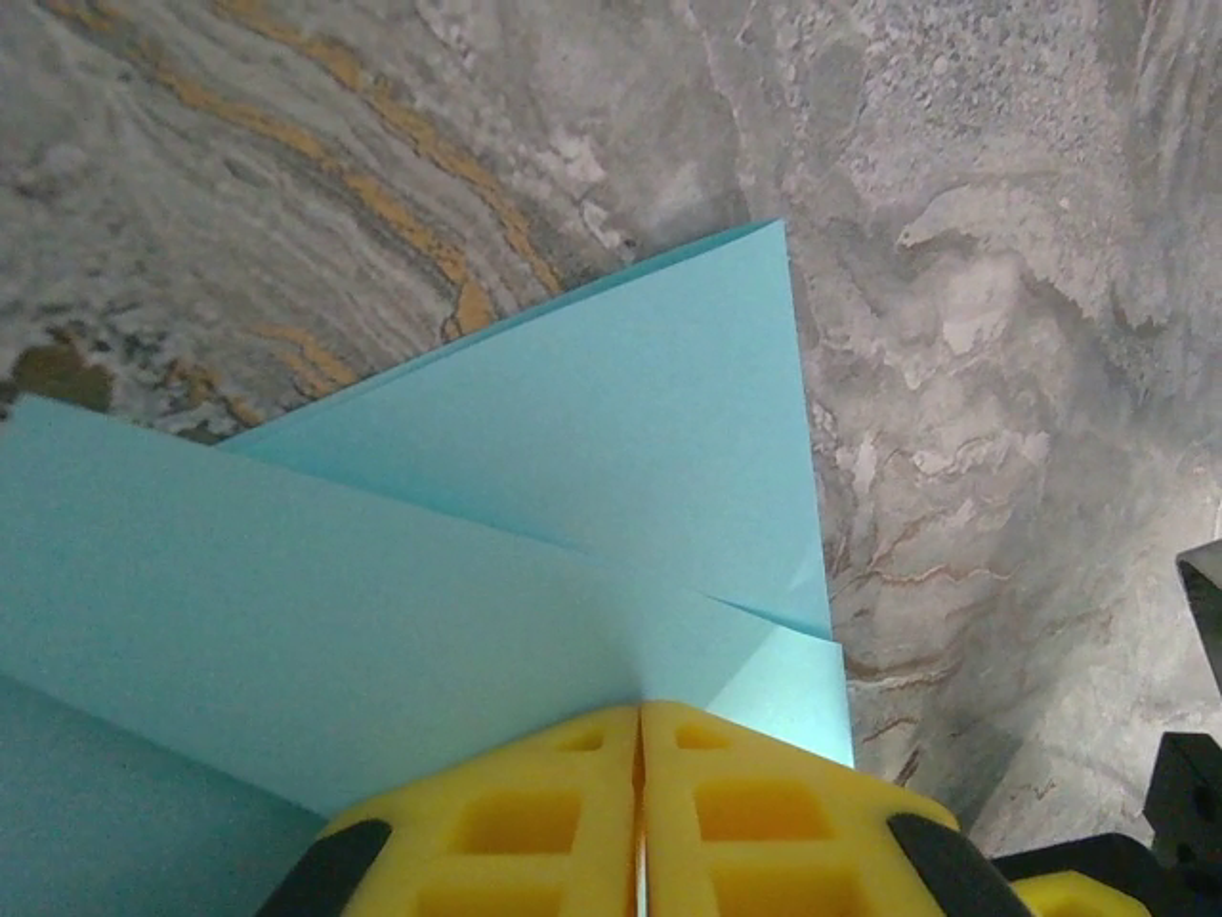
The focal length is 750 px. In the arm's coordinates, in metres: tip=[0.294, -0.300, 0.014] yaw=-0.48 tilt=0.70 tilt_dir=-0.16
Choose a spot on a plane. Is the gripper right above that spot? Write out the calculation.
Plane: pixel (478, 516)
Going straight down, the gripper lands at: (628, 739)
Error right in the image ≈ -0.020 m
Error up in the image ≈ 0.035 m
Image right, in the arm's axes = (cos(yaw), sin(yaw)) = (cos(-0.48), sin(-0.48)) = (0.887, -0.462)
Image up, in the arm's axes = (-sin(yaw), cos(yaw)) = (0.462, 0.887)
Move = error right · image right + error up · image up = -0.020 · (0.887, -0.462) + 0.035 · (0.462, 0.887) = (-0.002, 0.040) m
Target = tip + move = (0.294, -0.300) + (-0.002, 0.040) = (0.292, -0.260) m
Length of the move = √((-0.002)² + 0.040²) = 0.040 m
Lined up (within 0.02 m)? 0.040 ≥ 0.02, so no
